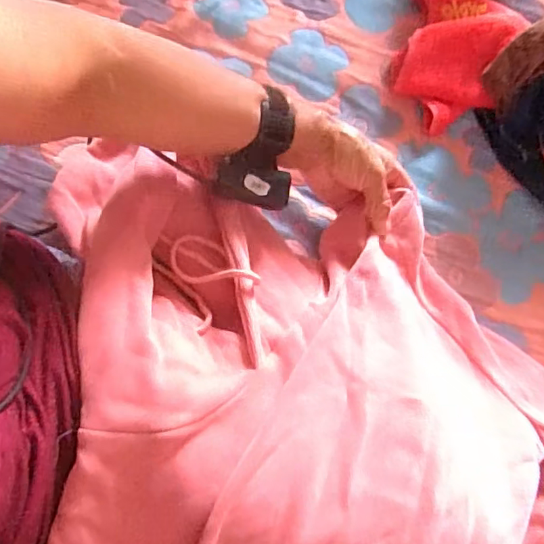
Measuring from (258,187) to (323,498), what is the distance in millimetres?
252

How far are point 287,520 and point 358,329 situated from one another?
161mm

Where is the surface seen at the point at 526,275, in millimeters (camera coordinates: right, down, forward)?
(273, 5, 574)

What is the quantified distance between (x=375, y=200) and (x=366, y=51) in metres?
0.227

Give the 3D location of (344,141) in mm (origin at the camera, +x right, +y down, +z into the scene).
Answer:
(64, -116, 470)

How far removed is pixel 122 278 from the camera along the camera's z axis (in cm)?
40.0

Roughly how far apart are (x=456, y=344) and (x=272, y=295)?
0.611 ft

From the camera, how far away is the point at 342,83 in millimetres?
605

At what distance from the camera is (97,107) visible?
0.359 m

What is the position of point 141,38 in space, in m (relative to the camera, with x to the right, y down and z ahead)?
(-0.089, -0.157, 0.351)

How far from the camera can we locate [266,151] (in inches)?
17.84

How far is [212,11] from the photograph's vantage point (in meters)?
0.608

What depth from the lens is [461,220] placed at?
0.583 m

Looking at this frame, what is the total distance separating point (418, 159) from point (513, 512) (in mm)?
361

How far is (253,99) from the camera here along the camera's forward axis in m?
0.415

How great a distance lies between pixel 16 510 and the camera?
0.330 m

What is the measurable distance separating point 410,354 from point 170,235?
0.756 feet

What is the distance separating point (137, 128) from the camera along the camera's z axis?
1.257 ft
